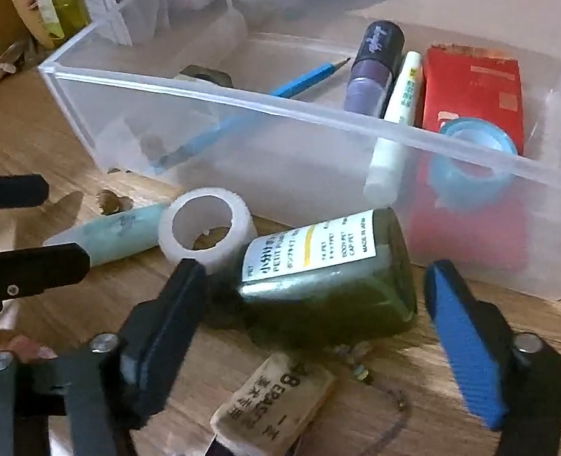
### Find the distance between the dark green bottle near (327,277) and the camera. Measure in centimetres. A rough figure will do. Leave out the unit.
11

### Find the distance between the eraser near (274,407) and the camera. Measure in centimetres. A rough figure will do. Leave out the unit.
11

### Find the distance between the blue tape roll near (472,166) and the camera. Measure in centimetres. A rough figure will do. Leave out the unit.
9

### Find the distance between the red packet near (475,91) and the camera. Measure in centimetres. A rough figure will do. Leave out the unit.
17

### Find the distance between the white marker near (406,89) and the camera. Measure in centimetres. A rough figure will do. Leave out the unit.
18

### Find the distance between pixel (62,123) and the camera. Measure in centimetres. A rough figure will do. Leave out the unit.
25

